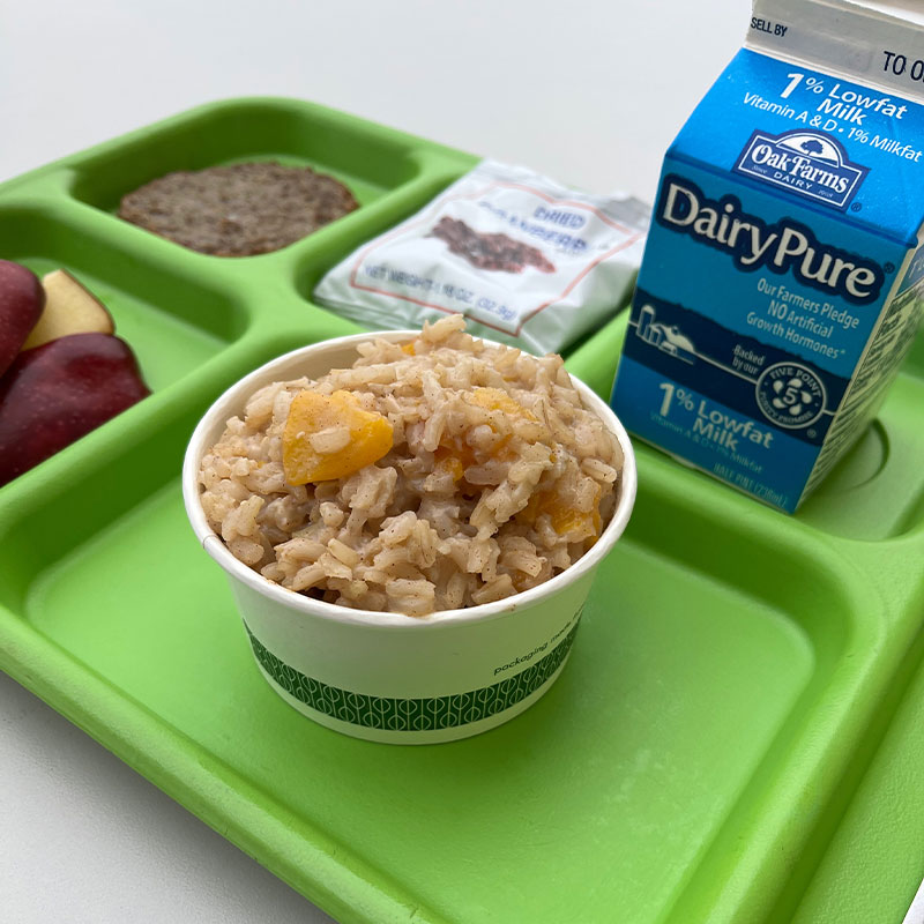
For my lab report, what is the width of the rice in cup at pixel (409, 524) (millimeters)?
108
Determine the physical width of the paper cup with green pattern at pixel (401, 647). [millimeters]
108
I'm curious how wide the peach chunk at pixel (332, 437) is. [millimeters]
27
